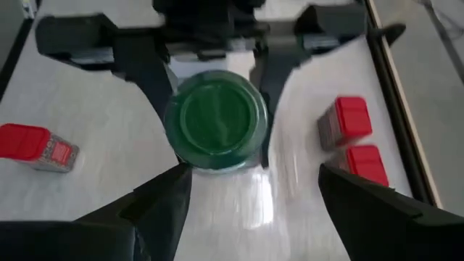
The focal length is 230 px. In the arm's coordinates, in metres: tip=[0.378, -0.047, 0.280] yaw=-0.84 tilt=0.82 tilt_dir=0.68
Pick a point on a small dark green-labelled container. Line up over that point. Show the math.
Small dark green-labelled container: at (216, 111)
Going straight down, the gripper lands at: (230, 223)
Offset right in the image: about -0.019 m
Offset up in the image: about 0.022 m
Image right, in the arm's axes = (cos(yaw), sin(yaw)) = (cos(-0.84), sin(-0.84)) = (0.667, -0.745)
Image up, in the arm's axes = (-sin(yaw), cos(yaw)) = (0.745, 0.667)
Move = offset right * image right + offset up * image up = -0.019 * (0.667, -0.745) + 0.022 * (0.745, 0.667) = (0.004, 0.029) m
Goal = tip + move = (0.378, -0.047) + (0.004, 0.029) = (0.382, -0.018) m
Length of the move = sqrt(0.004^2 + 0.029^2) = 0.029 m
Already lined up (within 0.02 m)? 0.029 >= 0.02, so no
